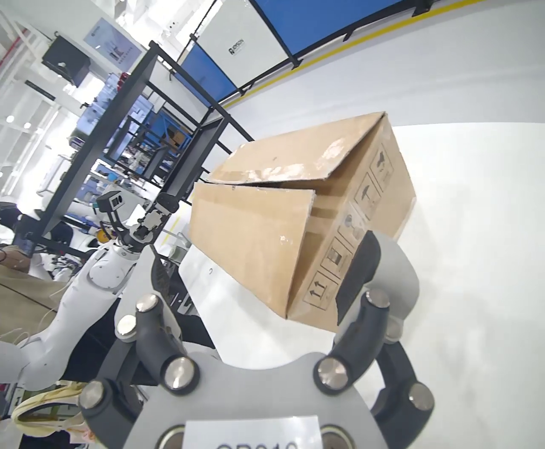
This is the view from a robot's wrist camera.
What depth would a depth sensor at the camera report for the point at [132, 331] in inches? 3 inches.
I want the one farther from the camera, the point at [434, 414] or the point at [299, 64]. The point at [299, 64].
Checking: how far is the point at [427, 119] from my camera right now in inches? 42 inches.
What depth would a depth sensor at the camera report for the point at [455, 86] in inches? 41 inches.
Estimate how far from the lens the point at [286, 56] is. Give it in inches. 102 inches.
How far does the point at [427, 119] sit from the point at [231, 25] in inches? 110 inches.
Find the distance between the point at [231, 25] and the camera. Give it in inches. 98 inches.
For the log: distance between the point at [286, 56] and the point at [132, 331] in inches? 134 inches.
